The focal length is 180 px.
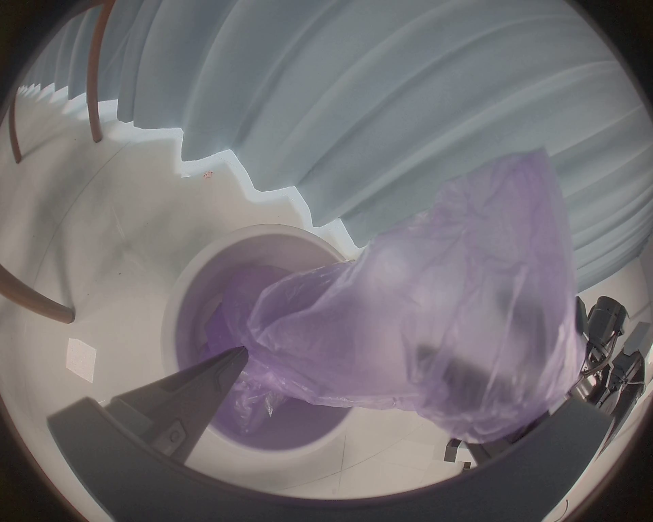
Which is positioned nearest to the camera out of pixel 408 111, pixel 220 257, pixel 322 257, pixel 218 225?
pixel 220 257

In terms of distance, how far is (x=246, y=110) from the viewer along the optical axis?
305 millimetres

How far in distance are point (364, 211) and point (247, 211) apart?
1.112 feet

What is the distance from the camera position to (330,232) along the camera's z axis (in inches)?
23.33

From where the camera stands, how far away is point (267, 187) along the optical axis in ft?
1.419

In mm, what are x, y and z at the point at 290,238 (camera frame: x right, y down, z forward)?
(-39, -26, 190)

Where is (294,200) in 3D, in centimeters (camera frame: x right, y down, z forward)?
(-10.0, -19.1, 52.8)

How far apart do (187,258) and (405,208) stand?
538 millimetres

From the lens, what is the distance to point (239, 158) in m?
0.403

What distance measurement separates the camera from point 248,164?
395 millimetres

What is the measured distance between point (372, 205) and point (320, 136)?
0.250 meters

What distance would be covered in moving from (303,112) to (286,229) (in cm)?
25.6

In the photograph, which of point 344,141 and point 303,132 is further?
point 344,141

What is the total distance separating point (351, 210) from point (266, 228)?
1.411 feet

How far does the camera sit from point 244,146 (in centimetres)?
37.4

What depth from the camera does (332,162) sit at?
410mm

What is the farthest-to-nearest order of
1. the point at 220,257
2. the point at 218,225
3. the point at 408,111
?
1. the point at 218,225
2. the point at 408,111
3. the point at 220,257

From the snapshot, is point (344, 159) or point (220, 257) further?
point (344, 159)

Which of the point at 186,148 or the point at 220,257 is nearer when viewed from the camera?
the point at 220,257

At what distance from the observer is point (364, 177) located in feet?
1.242

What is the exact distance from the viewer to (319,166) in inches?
17.22

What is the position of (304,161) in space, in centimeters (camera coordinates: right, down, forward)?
(-5.5, -25.3, 40.9)

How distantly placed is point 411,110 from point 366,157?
0.457ft
